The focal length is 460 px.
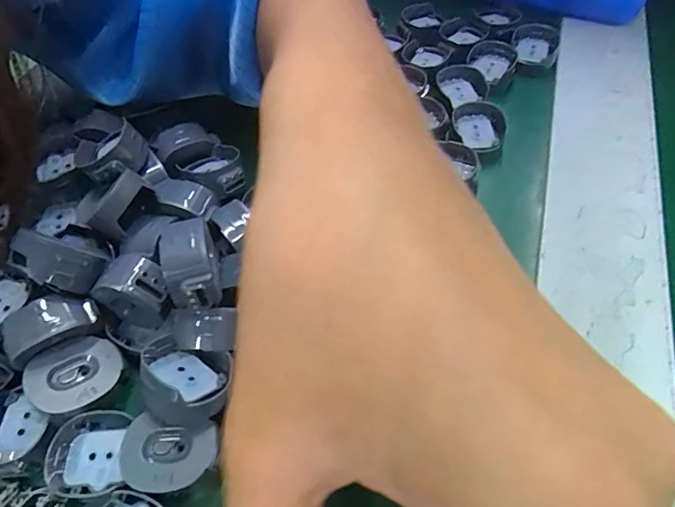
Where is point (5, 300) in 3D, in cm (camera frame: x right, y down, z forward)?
(-11.7, 1.7, 16.3)

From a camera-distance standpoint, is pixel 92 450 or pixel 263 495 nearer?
pixel 263 495

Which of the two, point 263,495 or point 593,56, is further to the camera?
point 593,56

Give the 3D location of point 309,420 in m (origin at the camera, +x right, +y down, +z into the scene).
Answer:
(-0.005, 0.027, 0.076)

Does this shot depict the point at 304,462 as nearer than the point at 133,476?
Yes

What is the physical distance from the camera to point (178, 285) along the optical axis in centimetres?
13.9

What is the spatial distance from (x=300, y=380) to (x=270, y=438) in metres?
0.013

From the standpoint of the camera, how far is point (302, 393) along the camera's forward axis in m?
0.075

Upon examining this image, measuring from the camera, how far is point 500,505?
2.19 inches

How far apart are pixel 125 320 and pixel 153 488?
2.35 inches

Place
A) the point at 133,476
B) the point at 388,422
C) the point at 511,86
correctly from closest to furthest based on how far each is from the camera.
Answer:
1. the point at 388,422
2. the point at 133,476
3. the point at 511,86

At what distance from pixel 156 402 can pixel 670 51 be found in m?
0.445

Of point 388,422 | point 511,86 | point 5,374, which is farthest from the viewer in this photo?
point 511,86

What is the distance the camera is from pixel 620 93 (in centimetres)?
24.4

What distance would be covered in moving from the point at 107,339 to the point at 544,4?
0.302 m

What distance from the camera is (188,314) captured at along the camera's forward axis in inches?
5.97

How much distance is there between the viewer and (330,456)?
0.251ft

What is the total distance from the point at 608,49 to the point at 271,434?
0.286 m

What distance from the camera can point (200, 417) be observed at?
143 millimetres

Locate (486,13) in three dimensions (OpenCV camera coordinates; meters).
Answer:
(0.089, -0.143, 0.276)

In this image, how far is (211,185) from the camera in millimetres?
187

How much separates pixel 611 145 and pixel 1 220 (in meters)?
0.283

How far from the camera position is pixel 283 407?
7.7cm
